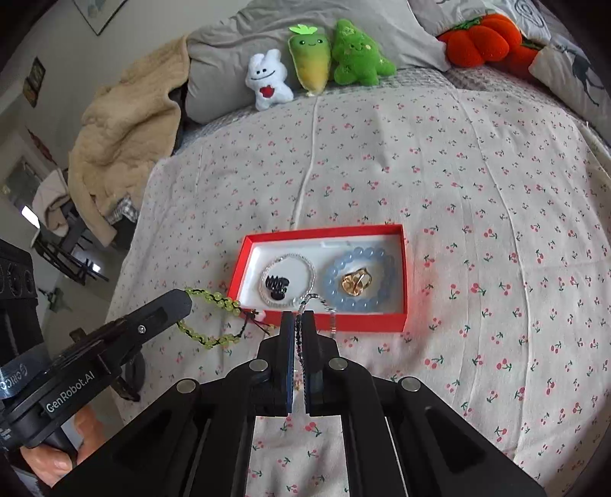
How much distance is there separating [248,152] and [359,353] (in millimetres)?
432

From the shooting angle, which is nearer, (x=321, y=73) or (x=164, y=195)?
(x=321, y=73)

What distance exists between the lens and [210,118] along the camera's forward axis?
0.75 metres

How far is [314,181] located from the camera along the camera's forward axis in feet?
1.16

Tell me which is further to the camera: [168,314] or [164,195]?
[164,195]

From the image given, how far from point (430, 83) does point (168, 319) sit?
2.256 ft

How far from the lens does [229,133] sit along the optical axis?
0.49m

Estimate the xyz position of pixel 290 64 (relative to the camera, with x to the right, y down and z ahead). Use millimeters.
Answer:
(-23, -545, 497)

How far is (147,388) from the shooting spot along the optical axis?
0.934ft

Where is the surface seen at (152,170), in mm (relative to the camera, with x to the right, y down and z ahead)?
(-523, -314, 678)

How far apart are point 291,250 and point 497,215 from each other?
0.27 meters

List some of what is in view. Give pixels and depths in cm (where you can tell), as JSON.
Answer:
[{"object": "green beaded bracelet", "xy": [215, 298]}, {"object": "red box", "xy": [400, 267], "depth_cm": 20.7}, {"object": "gold ring", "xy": [357, 282]}, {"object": "blue bead bracelet", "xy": [332, 271]}, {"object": "dark beaded chain", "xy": [299, 337]}, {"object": "silver bracelet", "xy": [305, 267]}]

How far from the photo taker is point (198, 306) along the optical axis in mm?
322

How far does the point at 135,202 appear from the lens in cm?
72.7

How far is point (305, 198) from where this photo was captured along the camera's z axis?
34.7 centimetres

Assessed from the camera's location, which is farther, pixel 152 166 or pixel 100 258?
pixel 100 258

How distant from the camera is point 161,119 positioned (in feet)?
2.25

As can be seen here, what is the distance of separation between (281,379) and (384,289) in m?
0.16
